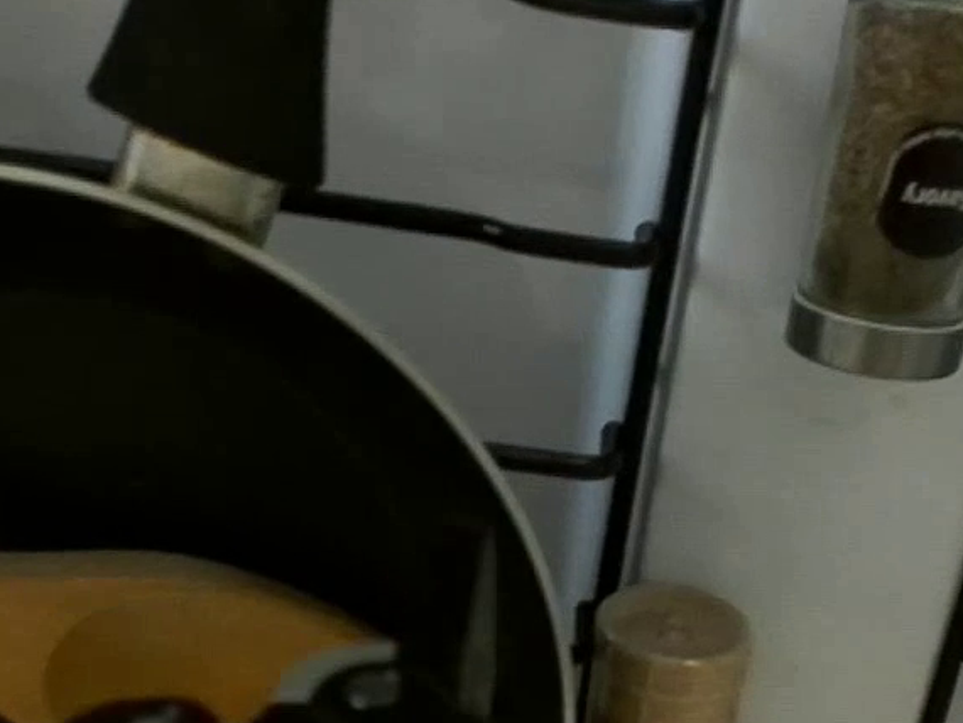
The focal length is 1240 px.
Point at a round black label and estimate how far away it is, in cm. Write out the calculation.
Pixel: (935, 205)
Opposite edges: (916, 256), (960, 125)
Size in pixels = √((960 - 916)² + (256 - 125)²) = 138 px
Real size ≈ 3.1 cm
Distance = focal length · real size / size in pixels = 1240 · 3.1 / 138 = 27.9 cm
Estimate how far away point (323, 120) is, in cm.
24.8
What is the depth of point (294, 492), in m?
0.323
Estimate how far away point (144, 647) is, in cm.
31.4
